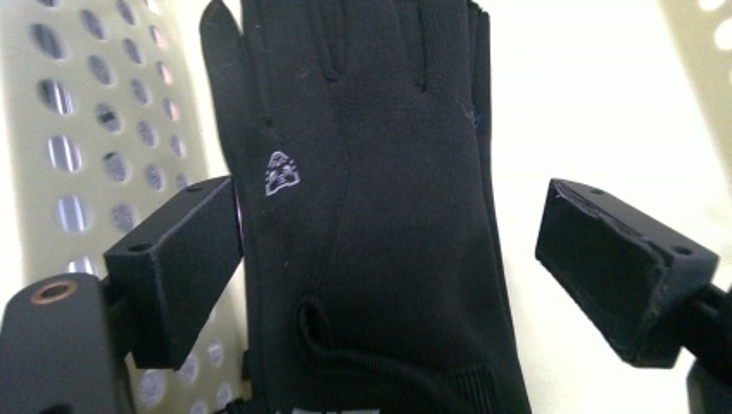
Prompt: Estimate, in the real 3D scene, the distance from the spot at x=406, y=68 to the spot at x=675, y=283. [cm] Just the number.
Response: 9

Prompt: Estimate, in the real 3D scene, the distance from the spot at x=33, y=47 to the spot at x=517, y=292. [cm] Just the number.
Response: 16

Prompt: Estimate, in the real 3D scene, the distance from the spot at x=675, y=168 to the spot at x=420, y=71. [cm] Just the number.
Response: 10

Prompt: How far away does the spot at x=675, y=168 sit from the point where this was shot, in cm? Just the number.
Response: 14

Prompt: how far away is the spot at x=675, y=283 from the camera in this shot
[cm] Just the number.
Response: 6

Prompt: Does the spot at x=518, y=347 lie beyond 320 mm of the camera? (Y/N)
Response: N

